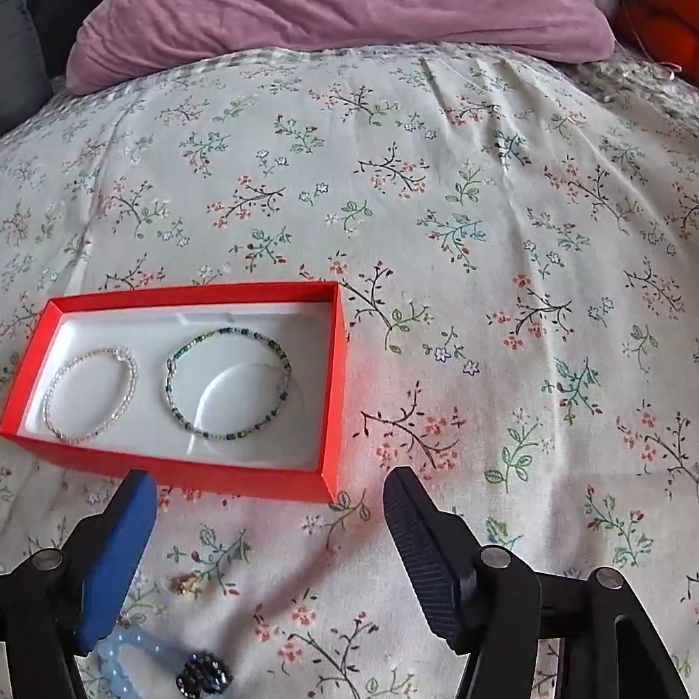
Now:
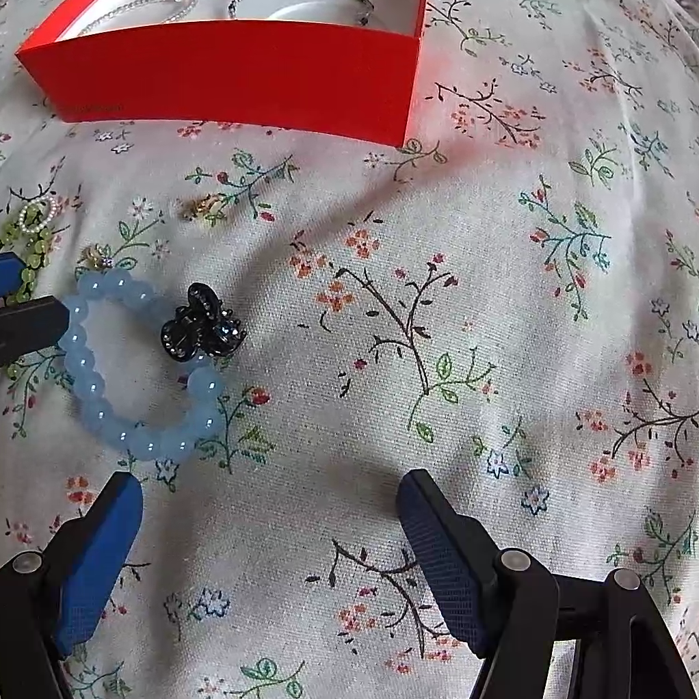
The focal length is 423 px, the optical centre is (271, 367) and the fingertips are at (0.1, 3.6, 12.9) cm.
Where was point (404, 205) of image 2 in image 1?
[333, 579]
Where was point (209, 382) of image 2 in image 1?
out of view
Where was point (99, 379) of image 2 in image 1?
[139, 698]
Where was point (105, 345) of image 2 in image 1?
[137, 676]
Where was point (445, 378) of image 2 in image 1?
[373, 692]
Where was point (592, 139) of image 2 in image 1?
[511, 428]
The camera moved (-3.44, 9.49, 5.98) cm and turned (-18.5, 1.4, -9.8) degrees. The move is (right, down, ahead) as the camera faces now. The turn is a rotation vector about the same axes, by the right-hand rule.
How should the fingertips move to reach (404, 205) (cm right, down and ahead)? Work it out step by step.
In image 1: (333, 579)
Lens distortion: too large to triangulate
Depth by eye ≈ 13.6 cm
Right of the camera ≈ 4.7 cm
Down from the camera ≈ -5.7 cm
From the fingertips = (right, down, depth) - fingertips = (4.7, -5.7, 13.6) - (0.1, 3.6, 12.9) = (4.6, -9.3, 0.7) cm
Is that point where the fingertips would close? no
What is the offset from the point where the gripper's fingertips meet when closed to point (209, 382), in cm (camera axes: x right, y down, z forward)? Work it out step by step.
In image 1: out of view, so can't triangulate
Depth by eye ≈ 13.8 cm
Right of the camera = (x - centre x) · depth / focal length = (209 - 271) · 13.8 / 423 = -2.0 cm
Down from the camera = (y - centre y) · depth / focal length = (382 - 367) · 13.8 / 423 = 0.5 cm
From the fingertips = (right, down, depth) - fingertips = (-2.0, 0.5, 13.8) - (0.1, 3.6, 12.9) = (-2.1, -3.1, 0.9) cm
Is that point where the fingertips would close? no
